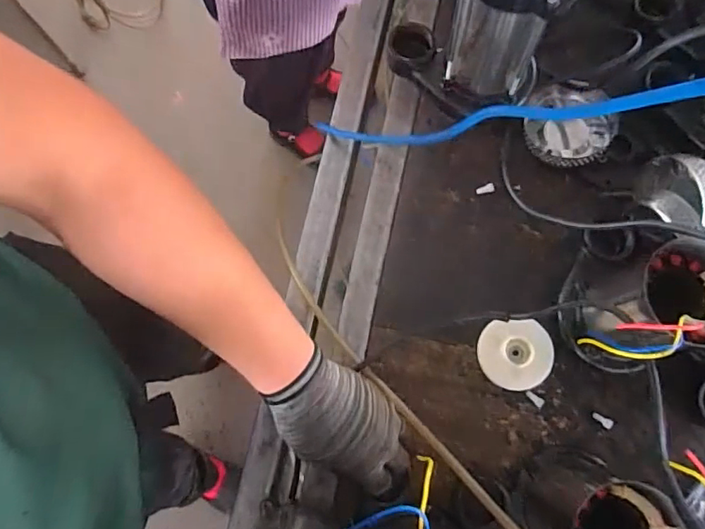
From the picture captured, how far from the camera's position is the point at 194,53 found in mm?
1538

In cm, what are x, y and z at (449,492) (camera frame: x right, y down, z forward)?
(10.1, 23.7, 54.7)

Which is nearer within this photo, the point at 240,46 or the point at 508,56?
the point at 508,56

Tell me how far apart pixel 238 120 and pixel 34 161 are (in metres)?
1.380

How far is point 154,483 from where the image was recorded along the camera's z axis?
1.123 metres

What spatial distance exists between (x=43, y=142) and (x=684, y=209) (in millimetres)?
544

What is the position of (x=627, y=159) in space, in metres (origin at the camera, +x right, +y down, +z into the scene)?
(0.339, -0.130, 0.635)

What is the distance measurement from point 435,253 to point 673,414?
30.9 centimetres

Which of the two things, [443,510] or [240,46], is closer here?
[443,510]

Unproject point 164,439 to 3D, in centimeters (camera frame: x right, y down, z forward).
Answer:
(-39.4, 36.9, 115.1)

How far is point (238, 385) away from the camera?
4.133 ft

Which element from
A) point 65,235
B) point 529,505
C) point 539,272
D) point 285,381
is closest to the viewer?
point 65,235

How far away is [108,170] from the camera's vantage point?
1.071 feet

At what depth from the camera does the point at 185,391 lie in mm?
1275

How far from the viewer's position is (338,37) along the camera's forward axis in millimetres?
1354

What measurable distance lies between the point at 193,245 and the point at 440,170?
1.160ft

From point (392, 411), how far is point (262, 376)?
13.7 centimetres

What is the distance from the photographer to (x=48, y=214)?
0.337 metres

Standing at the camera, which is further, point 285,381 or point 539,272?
point 539,272

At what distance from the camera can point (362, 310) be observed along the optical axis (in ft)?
1.978

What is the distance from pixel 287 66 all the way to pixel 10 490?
99.4 centimetres

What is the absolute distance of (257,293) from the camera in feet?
1.383

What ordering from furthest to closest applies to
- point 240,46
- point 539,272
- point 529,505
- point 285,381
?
point 240,46, point 539,272, point 529,505, point 285,381
